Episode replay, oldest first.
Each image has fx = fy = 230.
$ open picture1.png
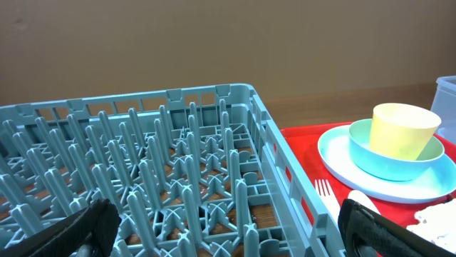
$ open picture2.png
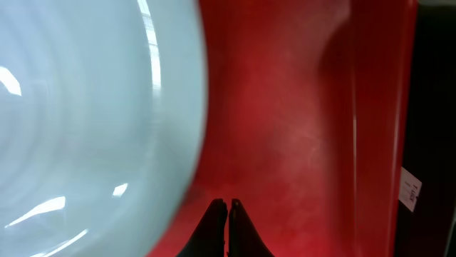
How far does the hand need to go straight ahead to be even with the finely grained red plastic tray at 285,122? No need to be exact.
1 inch
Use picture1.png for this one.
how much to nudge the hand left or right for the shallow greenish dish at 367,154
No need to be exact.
8 inches to the right
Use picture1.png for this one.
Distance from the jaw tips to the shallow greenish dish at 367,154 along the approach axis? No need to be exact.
8 inches
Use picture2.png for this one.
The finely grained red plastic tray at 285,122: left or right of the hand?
right
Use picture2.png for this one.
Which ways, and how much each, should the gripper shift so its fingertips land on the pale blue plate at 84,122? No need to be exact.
2 inches to the left / 1 inch up / 0 inches forward
